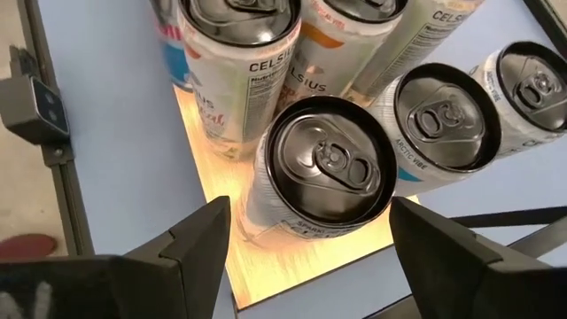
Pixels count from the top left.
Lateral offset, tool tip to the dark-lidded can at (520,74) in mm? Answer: 110mm right
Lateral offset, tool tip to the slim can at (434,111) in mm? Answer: 54mm right
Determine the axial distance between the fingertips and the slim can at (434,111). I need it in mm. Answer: around 29mm
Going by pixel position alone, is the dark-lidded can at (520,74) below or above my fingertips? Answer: above
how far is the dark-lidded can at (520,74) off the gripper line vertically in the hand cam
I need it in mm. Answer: 46mm up
